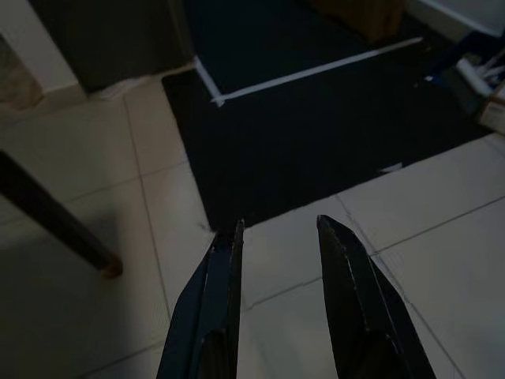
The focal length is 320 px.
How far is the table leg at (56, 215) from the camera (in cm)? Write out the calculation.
Actual size: about 5.4 cm
Opposite edges: (45, 228), (64, 208)
Apparent size = sqrt((64 - 45)^2 + (228 - 208)^2) = 28 px
Distance from the camera = focal length * actual size / apparent size = 320 * 5.4 / 28 = 61.7 cm
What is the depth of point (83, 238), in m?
0.735
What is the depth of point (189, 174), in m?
1.057
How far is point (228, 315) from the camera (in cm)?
6.9
